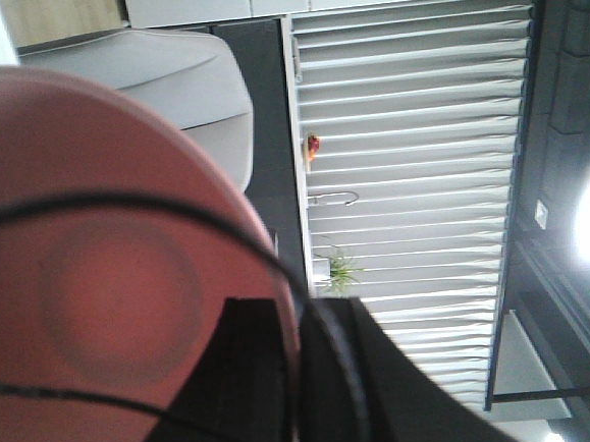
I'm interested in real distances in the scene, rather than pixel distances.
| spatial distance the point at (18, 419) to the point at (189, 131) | 98 cm |
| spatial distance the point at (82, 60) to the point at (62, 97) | 85 cm |
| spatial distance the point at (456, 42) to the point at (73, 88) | 398 cm |
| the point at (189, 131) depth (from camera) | 109 cm |
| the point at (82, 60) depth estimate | 87 cm |
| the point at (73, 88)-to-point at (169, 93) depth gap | 89 cm |
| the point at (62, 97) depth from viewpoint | 12 cm |
